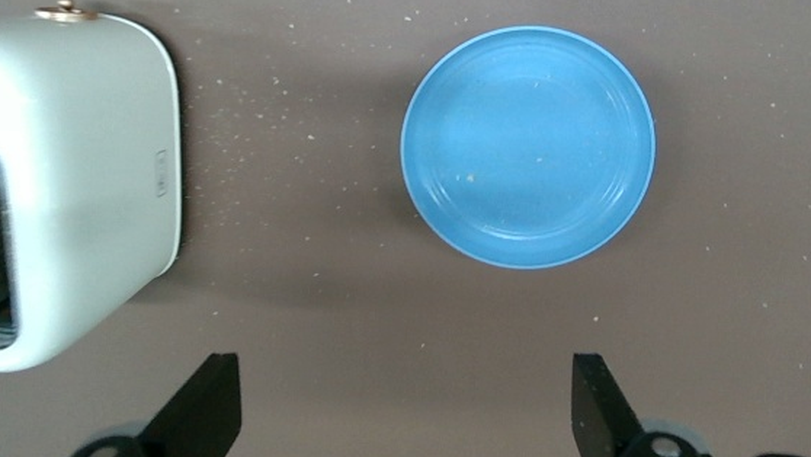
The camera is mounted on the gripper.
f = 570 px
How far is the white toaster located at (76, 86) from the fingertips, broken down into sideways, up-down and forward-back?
To get to the white toaster: 0.219 m to the left, 0.086 m up and 0.192 m forward.
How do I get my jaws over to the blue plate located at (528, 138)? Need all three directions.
Move 0.078 m to the right, 0.047 m up and 0.298 m forward.
